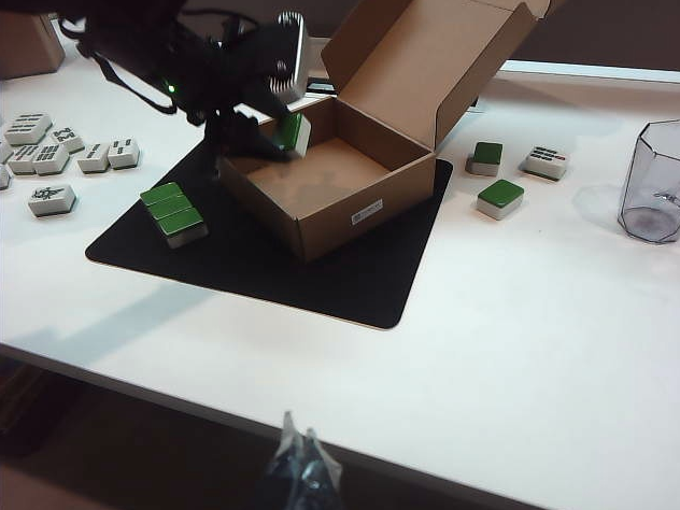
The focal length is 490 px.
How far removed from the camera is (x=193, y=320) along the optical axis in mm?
472

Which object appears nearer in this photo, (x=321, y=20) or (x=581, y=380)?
(x=581, y=380)

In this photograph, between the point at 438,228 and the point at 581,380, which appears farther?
the point at 438,228

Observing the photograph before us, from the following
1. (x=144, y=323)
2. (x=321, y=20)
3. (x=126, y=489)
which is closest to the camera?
(x=144, y=323)

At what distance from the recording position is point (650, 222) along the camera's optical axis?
0.488 metres

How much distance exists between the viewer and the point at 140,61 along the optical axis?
0.385 meters

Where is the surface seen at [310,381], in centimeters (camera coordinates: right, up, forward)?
(-2.5, -10.6, 41.2)

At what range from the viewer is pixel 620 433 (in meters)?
0.359

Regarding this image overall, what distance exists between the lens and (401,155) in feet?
1.937

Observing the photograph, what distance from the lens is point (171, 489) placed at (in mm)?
1096

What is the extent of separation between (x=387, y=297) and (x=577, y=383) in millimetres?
176

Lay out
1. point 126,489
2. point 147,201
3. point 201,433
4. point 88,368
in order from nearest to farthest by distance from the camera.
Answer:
point 88,368
point 147,201
point 126,489
point 201,433

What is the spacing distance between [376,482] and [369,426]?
804 mm

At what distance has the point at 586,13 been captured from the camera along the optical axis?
722mm

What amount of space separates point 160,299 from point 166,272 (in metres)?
0.038

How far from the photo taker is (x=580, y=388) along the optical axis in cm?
38.7

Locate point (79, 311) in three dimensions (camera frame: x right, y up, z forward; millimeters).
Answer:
(-259, -56, 492)

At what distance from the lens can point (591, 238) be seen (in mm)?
511

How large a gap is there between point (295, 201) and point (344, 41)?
0.222m

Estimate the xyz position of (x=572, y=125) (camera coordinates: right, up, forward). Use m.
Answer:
(0.325, 0.181, 0.682)

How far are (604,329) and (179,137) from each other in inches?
24.24

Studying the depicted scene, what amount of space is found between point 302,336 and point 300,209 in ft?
0.616

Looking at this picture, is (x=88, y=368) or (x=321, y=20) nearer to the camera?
(x=88, y=368)
